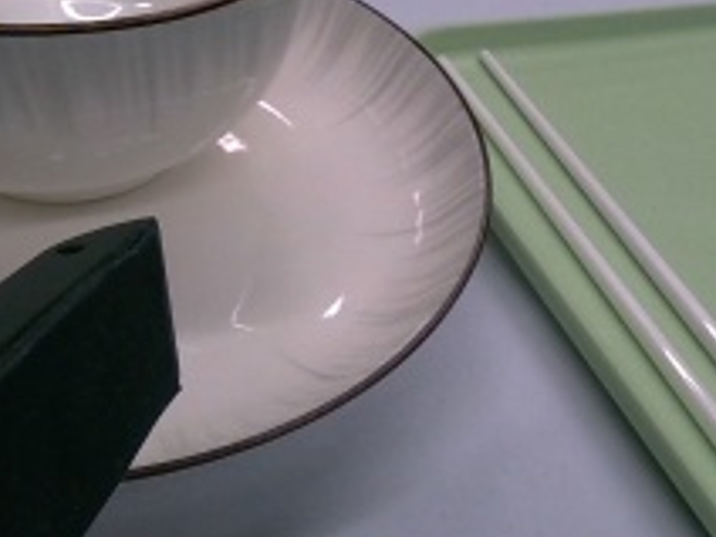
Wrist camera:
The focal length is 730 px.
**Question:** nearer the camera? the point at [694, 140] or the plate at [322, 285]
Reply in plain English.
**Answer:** The plate at [322, 285], it seems.

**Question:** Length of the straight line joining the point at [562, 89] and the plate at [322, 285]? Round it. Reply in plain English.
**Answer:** Somewhere around 14 cm.

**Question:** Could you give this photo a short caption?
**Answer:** Bowl on a plate beside chopsticks

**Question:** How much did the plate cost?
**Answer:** I can't tell the plate's price from a photo.

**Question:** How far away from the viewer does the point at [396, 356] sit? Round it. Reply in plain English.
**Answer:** The depth is 14 cm.

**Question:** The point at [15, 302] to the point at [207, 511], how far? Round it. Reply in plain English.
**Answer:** They're about 9 cm apart.

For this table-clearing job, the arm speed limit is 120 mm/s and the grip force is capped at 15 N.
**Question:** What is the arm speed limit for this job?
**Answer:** 120 mm/s

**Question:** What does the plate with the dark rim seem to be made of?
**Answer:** It looks like glazed ceramic or porcelain.

